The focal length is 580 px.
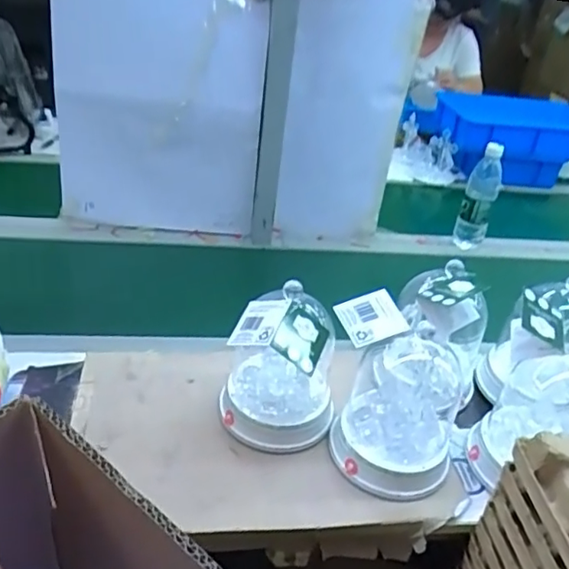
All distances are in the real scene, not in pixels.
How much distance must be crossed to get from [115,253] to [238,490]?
2.068 feet

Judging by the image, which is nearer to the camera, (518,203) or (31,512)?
(31,512)

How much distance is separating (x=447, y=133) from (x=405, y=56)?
1.906ft

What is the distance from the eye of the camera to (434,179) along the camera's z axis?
5.315 feet

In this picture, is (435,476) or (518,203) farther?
(518,203)

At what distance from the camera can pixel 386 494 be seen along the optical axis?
704mm

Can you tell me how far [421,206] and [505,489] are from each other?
1.083 metres

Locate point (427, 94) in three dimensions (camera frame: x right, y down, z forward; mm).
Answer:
(547, -726, 2232)

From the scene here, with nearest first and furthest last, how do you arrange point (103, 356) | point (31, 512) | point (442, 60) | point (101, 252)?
point (31, 512) → point (103, 356) → point (101, 252) → point (442, 60)

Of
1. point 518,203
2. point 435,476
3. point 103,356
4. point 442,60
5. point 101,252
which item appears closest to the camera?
point 435,476

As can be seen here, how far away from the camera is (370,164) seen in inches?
45.70

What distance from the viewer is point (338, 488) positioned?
0.707 meters

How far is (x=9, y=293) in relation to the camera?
1.144m

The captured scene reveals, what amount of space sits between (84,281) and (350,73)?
654 mm

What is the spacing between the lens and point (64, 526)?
0.434m

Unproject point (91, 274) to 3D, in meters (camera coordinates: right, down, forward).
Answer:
(-0.390, -0.021, 1.180)

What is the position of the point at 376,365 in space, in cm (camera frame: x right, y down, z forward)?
(12.1, 10.6, 76.7)

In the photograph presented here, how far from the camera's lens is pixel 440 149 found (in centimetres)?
161.7

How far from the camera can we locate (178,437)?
2.505ft

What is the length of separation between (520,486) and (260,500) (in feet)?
0.947

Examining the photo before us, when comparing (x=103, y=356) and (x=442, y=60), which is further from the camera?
(x=442, y=60)

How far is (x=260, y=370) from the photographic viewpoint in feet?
2.607

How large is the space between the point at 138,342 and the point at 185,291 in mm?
341
